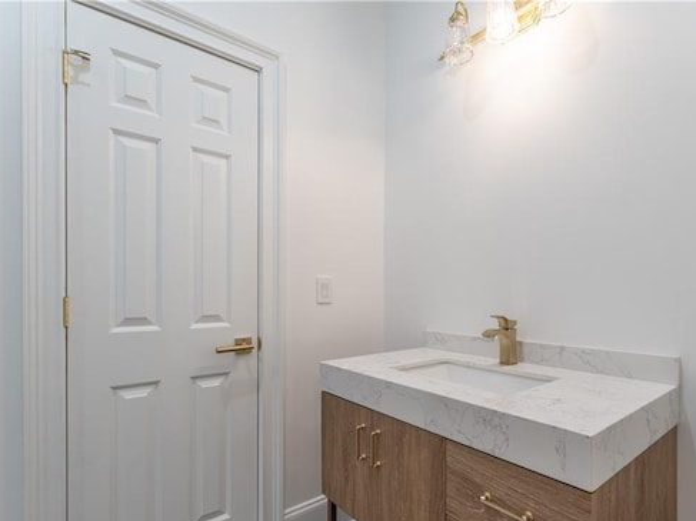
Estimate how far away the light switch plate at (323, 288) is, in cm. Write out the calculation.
Opposite edges: (324, 275), (323, 304)
Real size: about 12.7 cm
Size in the image = sqrt((324 - 323)^2 + (304 - 275)^2) = 29 px
Focal length: about 400 px
Distance = focal length * real size / size in the image = 400 * 12.7 / 29 = 175.2 cm
